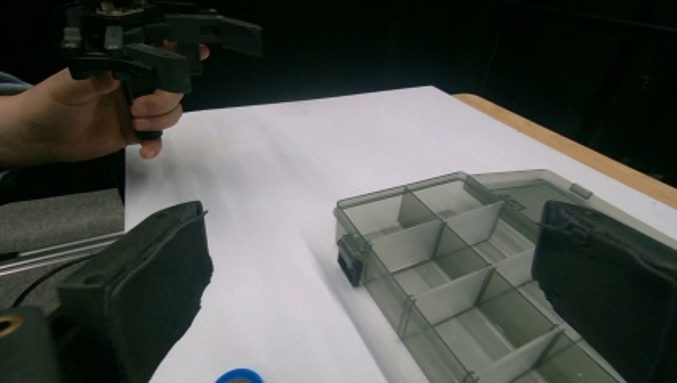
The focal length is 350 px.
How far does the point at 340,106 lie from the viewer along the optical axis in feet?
1.769

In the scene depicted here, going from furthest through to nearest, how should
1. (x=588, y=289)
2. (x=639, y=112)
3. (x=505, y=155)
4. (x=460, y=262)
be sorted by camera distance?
(x=639, y=112), (x=505, y=155), (x=460, y=262), (x=588, y=289)

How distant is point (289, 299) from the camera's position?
24.1cm

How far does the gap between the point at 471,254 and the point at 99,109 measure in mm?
335

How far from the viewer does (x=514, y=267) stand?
0.236m

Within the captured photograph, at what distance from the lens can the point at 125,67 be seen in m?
0.220

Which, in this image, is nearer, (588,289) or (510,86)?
(588,289)

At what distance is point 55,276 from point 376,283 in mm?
1209

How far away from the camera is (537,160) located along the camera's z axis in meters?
0.432

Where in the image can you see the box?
(455, 272)

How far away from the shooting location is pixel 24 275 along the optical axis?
1.037 meters

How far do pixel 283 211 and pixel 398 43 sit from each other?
3.274ft

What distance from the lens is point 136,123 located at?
1.009ft

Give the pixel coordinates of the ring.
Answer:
(238, 375)

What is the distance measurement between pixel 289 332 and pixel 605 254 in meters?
0.190

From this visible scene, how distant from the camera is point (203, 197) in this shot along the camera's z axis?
0.329 metres

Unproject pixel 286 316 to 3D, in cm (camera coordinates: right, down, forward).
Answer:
(-3.4, 8.3, 22.9)

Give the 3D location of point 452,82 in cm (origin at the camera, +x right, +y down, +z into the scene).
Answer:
(46.4, -44.2, 140.0)

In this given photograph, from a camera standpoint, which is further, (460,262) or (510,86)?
(510,86)
